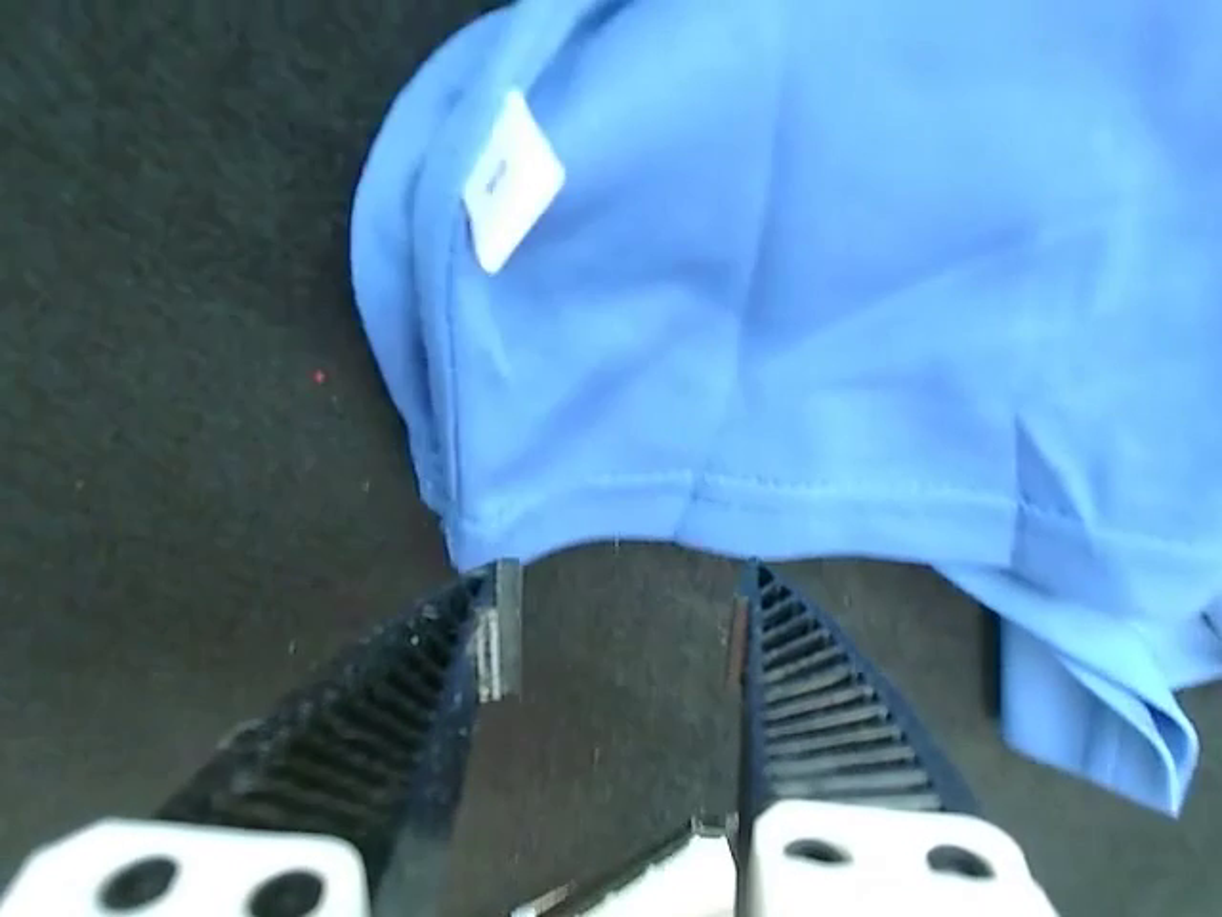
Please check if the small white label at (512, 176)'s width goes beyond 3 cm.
Nope.

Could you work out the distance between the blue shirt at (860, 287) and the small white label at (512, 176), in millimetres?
Around 68 mm.

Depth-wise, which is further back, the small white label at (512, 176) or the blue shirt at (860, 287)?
The blue shirt.

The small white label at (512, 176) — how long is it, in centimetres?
Around 2.2 cm.

